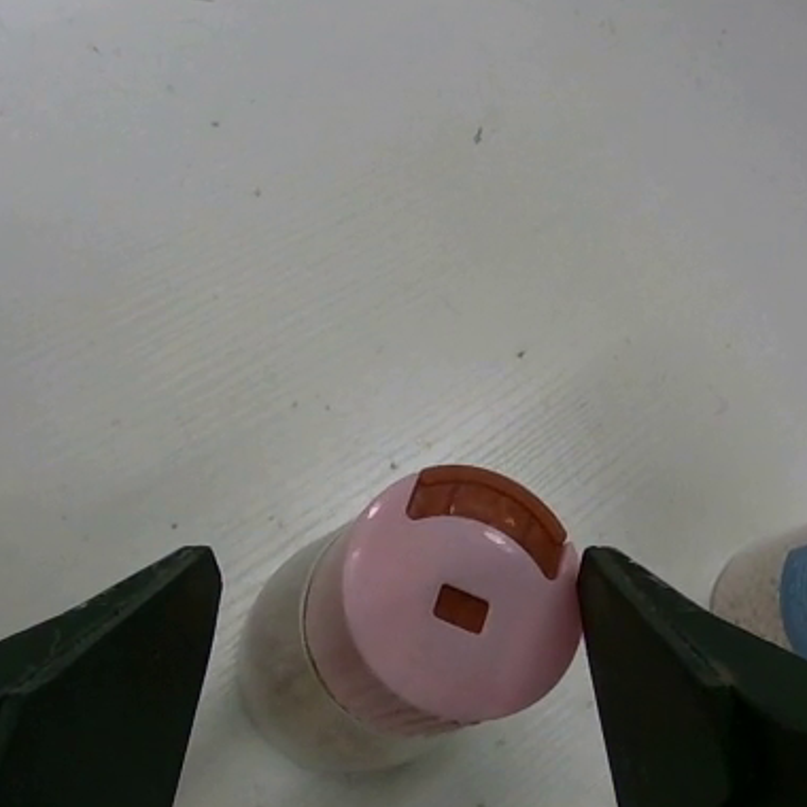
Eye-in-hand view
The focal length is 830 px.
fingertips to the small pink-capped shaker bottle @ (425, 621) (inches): 0.6
